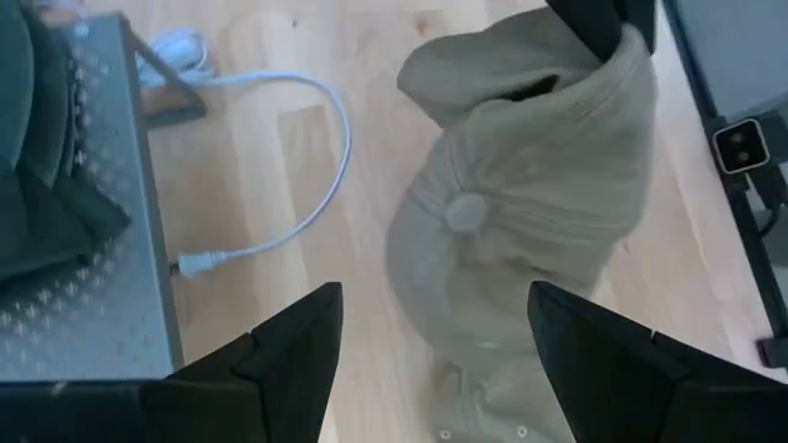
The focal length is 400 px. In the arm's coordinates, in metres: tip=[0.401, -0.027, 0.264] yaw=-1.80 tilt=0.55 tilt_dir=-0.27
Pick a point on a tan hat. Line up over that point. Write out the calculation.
Tan hat: pixel (523, 202)
Where the gripper would land: (402, 304)
Gap right in the picture: about 0.036 m
Gap up in the picture: about 0.034 m
Picture right, in the arm's axes = (cos(yaw), sin(yaw)) = (cos(-1.80), sin(-1.80)) = (-0.227, -0.974)
Picture up, in the arm's axes = (-sin(yaw), cos(yaw)) = (0.974, -0.227)
Move = gap right * picture right + gap up * picture up = 0.036 * (-0.227, -0.974) + 0.034 * (0.974, -0.227) = (0.025, -0.043) m
Target = tip + move = (0.401, -0.027) + (0.025, -0.043) = (0.426, -0.070) m
Distance to move = sqrt(0.025^2 + (-0.043)^2) = 0.050 m
Lined up to begin with (within 0.02 m)? 0.050 >= 0.02, so no
